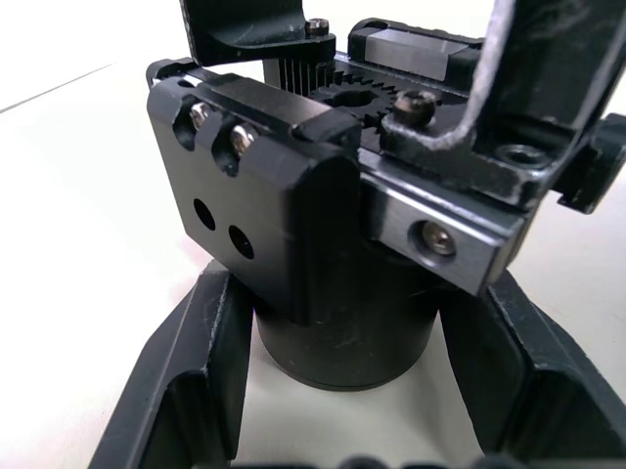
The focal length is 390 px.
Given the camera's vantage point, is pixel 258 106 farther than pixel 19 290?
No

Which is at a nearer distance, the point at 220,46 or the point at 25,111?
the point at 220,46

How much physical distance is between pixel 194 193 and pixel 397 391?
0.209ft

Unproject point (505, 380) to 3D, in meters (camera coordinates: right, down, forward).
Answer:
(0.031, 0.024, 0.062)

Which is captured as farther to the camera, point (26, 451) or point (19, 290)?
point (19, 290)

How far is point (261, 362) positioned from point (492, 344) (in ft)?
0.176

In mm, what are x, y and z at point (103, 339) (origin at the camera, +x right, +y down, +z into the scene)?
(-54, 28, 99)

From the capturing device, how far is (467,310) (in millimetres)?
72

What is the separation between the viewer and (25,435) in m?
0.083

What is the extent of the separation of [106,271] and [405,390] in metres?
0.091

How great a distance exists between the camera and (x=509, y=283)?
68mm

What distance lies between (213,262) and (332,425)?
45 mm

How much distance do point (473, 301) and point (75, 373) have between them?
9.2 centimetres

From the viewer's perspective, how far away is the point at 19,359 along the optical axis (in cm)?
9.5

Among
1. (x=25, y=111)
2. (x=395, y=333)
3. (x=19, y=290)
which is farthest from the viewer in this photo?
(x=25, y=111)

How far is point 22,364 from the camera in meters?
0.094

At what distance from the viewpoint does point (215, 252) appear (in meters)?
0.070

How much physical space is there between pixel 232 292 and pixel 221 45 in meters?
0.044

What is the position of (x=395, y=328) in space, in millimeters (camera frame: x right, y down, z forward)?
(16, 19, 75)

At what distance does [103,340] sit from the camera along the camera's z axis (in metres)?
0.099

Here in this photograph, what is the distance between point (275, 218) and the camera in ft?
0.170

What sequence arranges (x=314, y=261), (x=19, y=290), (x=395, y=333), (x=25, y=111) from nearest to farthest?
(x=314, y=261) < (x=395, y=333) < (x=19, y=290) < (x=25, y=111)

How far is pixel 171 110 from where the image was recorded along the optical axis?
6.1 cm
